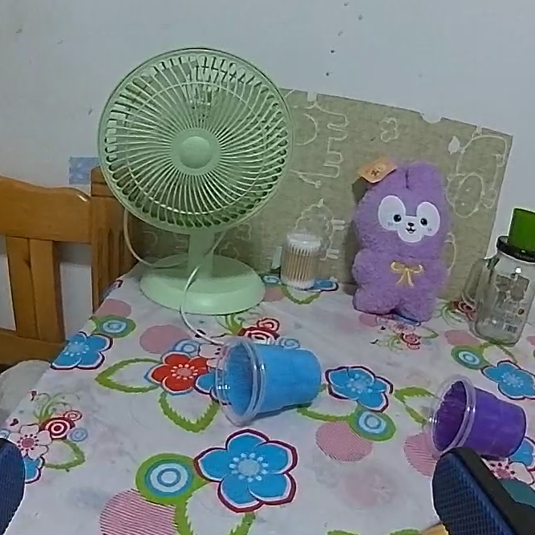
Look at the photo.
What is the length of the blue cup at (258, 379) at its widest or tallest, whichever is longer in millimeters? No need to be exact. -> around 105 mm
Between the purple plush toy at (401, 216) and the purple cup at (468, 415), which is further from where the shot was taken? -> the purple plush toy
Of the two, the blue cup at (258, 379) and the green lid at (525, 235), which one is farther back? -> the green lid
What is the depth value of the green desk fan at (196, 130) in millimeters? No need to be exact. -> around 496 mm
